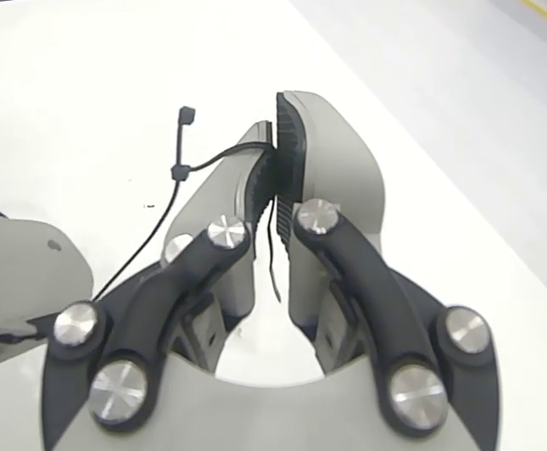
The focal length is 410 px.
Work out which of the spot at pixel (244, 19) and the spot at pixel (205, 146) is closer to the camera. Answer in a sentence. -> Weighing the spot at pixel (244, 19) against the spot at pixel (205, 146) for camera distance, the nearer is the spot at pixel (205, 146).
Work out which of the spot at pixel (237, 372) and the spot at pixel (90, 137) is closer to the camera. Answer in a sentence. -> Weighing the spot at pixel (237, 372) against the spot at pixel (90, 137) for camera distance, the nearer is the spot at pixel (237, 372).
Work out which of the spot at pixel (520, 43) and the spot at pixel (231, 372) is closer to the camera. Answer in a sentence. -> Weighing the spot at pixel (520, 43) against the spot at pixel (231, 372) for camera distance, the nearer is the spot at pixel (231, 372).
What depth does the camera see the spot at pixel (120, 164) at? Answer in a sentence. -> The z-distance from the camera to the spot at pixel (120, 164) is 48.8 cm.
